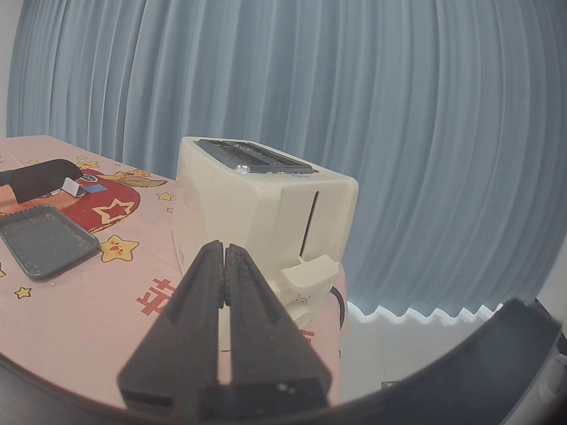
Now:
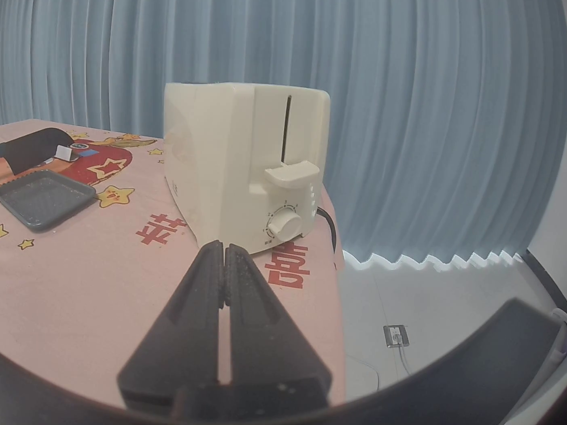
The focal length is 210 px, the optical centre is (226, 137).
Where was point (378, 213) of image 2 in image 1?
[388, 266]
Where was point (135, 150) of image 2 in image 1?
[144, 191]
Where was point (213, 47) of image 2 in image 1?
[232, 86]
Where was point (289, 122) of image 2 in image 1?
[314, 217]
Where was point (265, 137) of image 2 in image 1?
[286, 237]
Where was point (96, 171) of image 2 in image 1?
[101, 213]
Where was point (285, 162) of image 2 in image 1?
[303, 257]
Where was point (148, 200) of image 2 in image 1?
[152, 260]
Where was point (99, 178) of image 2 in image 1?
[103, 223]
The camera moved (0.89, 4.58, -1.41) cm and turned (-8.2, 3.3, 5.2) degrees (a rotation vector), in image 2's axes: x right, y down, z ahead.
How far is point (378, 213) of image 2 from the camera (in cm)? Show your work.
In image 1: (388, 266)
Lens distortion: too large to triangulate
Depth ≈ 90.6 cm
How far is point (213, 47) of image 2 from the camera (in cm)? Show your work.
In image 1: (232, 86)
Lens distortion: small
Corrected for the turn = (232, 86) rotated by (8.2, -3.3, -5.2) degrees = (214, 53)
Shift in y = 53 − 47 = 6 px, too small to triangulate
Depth ≈ 94.5 cm
